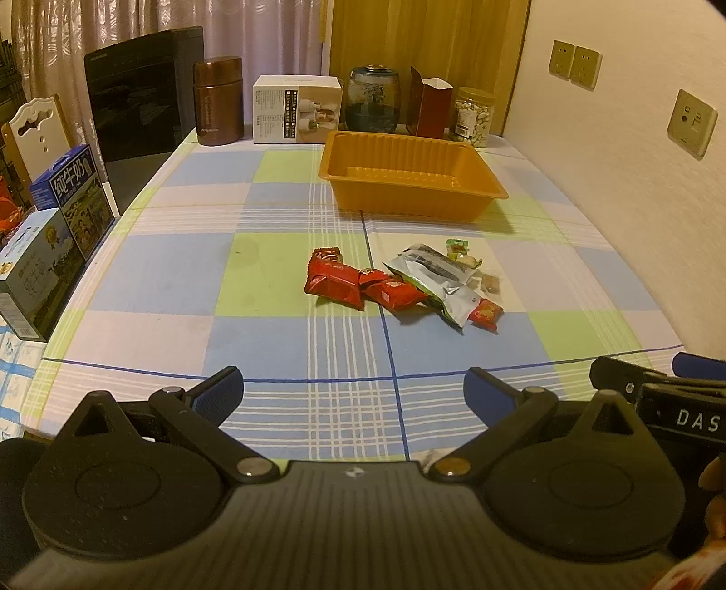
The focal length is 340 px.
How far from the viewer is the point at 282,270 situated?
1.269ft

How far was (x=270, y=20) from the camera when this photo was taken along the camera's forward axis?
1.146m

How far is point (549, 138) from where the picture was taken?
65.5 cm

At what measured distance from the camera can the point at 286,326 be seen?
0.329 meters

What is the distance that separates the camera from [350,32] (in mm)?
632

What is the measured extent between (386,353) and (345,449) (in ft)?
0.337

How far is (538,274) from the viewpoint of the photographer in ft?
1.375

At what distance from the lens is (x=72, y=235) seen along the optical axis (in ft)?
2.164

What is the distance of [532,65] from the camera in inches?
25.41

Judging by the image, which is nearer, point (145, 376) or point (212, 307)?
point (145, 376)

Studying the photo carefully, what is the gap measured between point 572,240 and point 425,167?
0.986 ft

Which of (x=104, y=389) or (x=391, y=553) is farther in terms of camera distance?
(x=104, y=389)

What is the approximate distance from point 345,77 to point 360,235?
20.24 inches

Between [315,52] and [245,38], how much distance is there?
0.346 meters

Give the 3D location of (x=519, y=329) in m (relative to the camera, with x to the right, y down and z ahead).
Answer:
(0.183, 0.047, 0.344)

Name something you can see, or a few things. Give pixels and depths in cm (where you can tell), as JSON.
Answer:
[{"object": "empty orange plastic tray", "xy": [411, 175]}, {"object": "bench", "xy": [182, 282], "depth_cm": 35.9}]

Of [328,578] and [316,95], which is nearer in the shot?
[328,578]

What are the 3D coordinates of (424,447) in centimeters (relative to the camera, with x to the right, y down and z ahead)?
(5.7, 12.9, 24.9)
